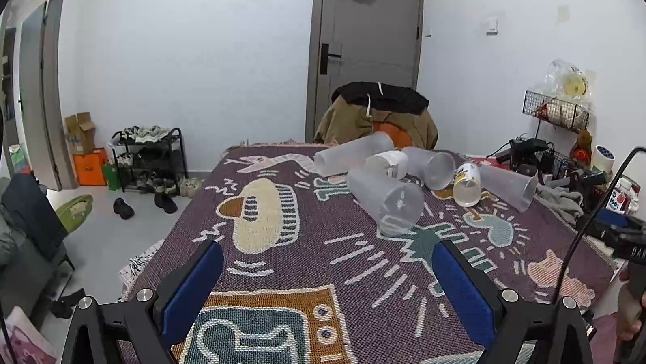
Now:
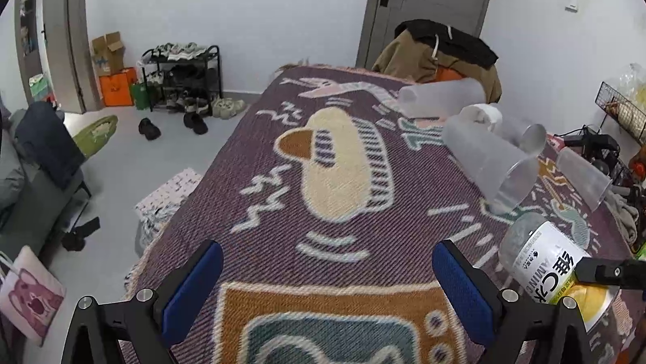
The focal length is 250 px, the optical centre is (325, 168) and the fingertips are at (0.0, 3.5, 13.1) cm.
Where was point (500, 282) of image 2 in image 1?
[387, 284]
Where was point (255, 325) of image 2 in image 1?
[198, 313]
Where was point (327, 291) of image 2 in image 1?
[244, 293]
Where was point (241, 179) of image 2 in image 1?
[193, 233]
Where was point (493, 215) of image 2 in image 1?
[388, 237]
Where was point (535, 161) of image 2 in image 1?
[417, 186]
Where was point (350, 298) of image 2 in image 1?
[258, 297]
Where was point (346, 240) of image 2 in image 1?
[259, 264]
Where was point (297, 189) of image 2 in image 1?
[230, 236]
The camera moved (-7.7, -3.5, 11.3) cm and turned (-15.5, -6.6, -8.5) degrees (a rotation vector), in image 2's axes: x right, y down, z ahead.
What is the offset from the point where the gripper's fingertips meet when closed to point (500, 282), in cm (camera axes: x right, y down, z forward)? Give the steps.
Match in image 1: (387, 284)
Lens distortion: too large to triangulate
Depth by eye ≈ 18.1 cm
Right of the camera ≈ 17.0 cm
Down from the camera ≈ 11.1 cm
Offset = (right, down, depth) − fingertips = (17.0, 11.1, 18.1) − (0.0, 3.5, 13.1) = (17.0, 7.6, 5.0) cm
Between the fingers? no
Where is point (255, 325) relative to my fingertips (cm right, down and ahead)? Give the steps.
Match in image 1: (198, 313)
Lens distortion: too large to triangulate
Depth by eye ≈ 14.1 cm
Right of the camera ≈ -4.8 cm
Down from the camera ≈ 10.7 cm
Offset = (right, down, depth) − fingertips = (-4.8, 10.7, 14.1) − (0.0, 3.5, 13.1) = (-4.8, 7.2, 1.0) cm
Between the fingers? no
